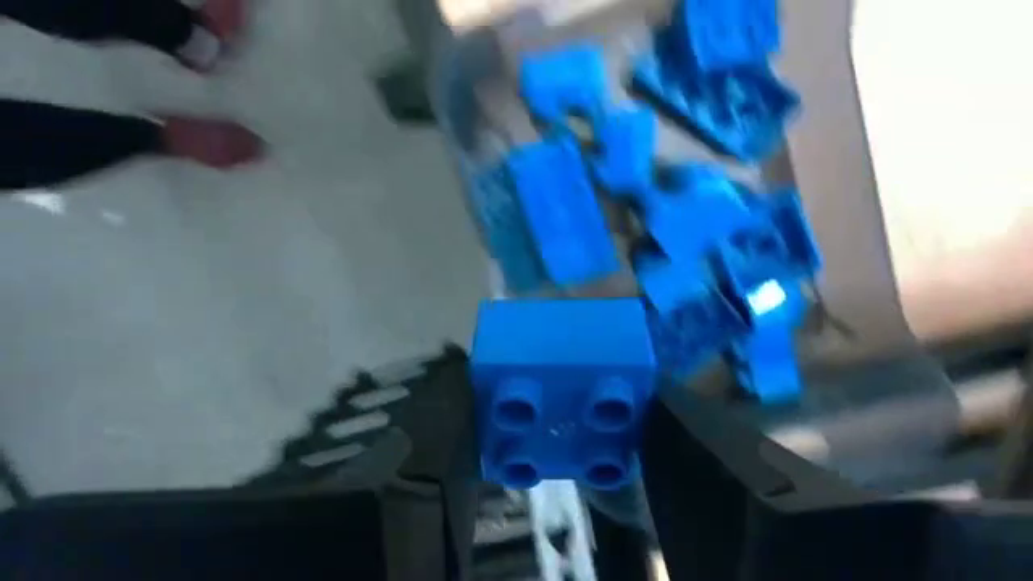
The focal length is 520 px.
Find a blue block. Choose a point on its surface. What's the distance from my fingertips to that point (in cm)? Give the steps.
Where the fingertips would meet: pixel (570, 382), depth: about 10.9 cm
Blue block: pixel (562, 394), depth: about 8.9 cm
Forward = object depth - fingertip depth = 8.9 - 10.9 = -2.0 cm
Right of the fingertips: about -0.3 cm
Down from the fingertips: about -0.1 cm
Total distance = sqrt(forward^2 + right^2 + down^2) = sqrt((-2.0)^2 + (-0.3)^2 + (-0.1)^2) = 2.0 cm
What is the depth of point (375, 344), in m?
1.197
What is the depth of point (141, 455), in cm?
136.6
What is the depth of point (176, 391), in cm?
128.4
